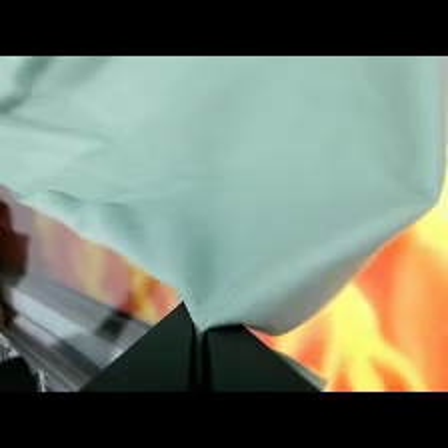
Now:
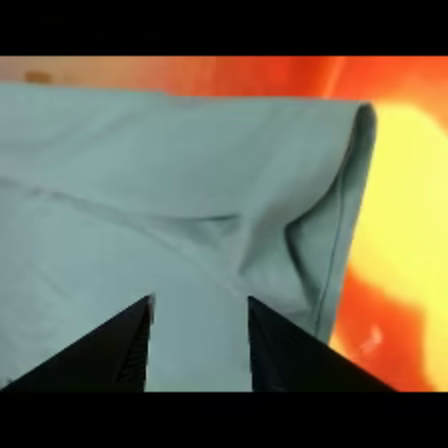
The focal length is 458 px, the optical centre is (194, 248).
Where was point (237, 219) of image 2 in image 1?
out of view
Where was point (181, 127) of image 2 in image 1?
out of view
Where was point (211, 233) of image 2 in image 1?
out of view
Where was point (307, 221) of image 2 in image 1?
out of view
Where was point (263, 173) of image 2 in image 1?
out of view
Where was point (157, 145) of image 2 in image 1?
out of view
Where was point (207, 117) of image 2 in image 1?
out of view
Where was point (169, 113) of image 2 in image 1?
out of view
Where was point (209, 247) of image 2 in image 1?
out of view
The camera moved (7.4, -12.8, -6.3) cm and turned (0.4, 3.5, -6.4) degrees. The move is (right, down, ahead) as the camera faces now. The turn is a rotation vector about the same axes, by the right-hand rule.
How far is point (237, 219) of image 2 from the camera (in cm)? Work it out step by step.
In image 1: out of view, so can't triangulate
Depth ≈ 31.3 cm
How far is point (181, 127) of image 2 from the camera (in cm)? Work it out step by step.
In image 1: out of view, so can't triangulate
Depth ≈ 33.5 cm
